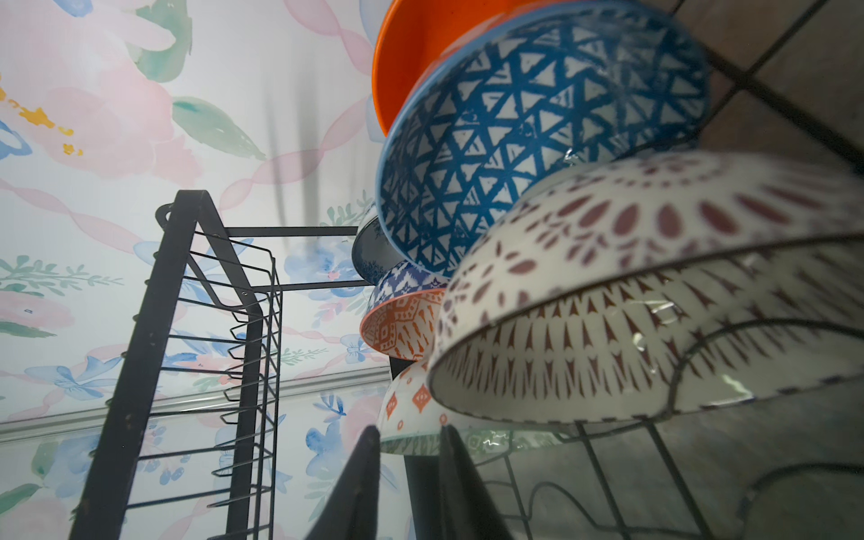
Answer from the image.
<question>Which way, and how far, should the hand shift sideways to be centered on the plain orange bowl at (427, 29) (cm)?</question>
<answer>1.2 cm right</answer>
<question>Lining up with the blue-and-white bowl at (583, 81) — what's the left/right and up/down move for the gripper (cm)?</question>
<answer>7.4 cm right, 9.7 cm up</answer>
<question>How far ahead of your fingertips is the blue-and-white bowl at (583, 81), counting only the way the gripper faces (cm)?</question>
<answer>about 8.1 cm</answer>
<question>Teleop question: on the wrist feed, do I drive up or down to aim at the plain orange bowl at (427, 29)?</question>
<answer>up</answer>
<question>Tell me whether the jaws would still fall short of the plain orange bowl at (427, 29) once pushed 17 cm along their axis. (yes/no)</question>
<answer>no</answer>
